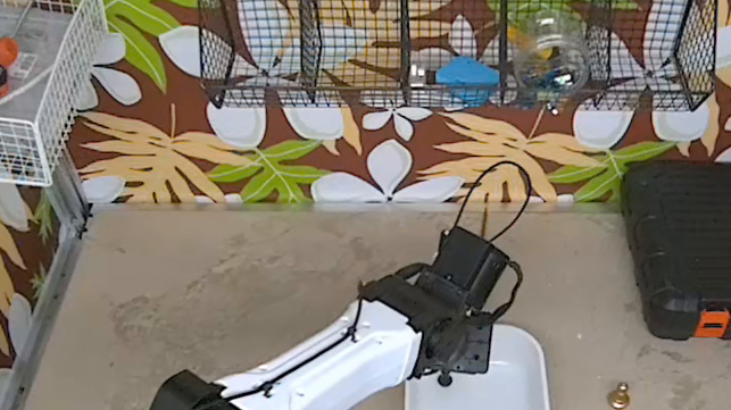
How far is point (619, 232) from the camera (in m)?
1.208
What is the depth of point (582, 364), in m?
1.072
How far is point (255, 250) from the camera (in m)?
1.192
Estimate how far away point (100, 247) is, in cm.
120.5
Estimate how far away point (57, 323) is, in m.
1.121
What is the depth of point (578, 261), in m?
1.183
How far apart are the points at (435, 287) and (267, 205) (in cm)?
60.6
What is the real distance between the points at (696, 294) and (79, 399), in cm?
77.7
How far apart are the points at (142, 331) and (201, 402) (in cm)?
60.8
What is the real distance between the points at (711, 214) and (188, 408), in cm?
82.2
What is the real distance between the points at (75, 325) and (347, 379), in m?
0.668
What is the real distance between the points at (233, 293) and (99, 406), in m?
0.224
